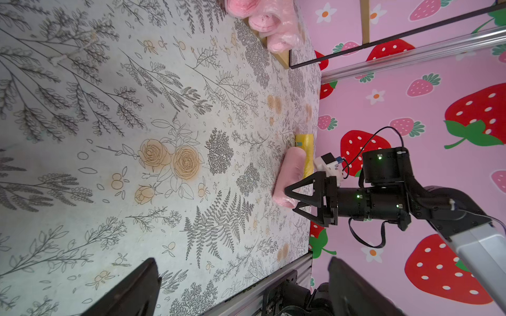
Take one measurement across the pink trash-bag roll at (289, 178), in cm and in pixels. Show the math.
True size ~ 14.5 cm
Endpoints: (283, 206), (296, 146)
Size in pixels = sqrt((296 - 283)**2 + (206 - 146)**2) = 61 px
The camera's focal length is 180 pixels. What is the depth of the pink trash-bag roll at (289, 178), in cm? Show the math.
Distance from the camera = focal length * true size / size in pixels = 180 * 14.5 / 61 = 42.8 cm
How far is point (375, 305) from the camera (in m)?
0.06
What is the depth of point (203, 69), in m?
0.23
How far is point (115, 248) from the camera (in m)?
0.15
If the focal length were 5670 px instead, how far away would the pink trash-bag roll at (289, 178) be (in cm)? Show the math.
Distance from the camera = focal length * true size / size in pixels = 5670 * 14.5 / 61 = 1347.8 cm
